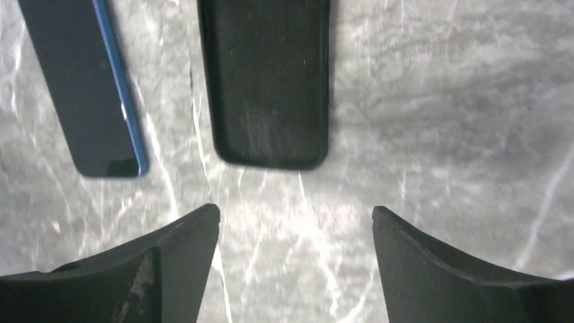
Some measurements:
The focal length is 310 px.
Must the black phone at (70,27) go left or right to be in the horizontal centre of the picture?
right
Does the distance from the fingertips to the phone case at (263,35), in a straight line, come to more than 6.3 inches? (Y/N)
N
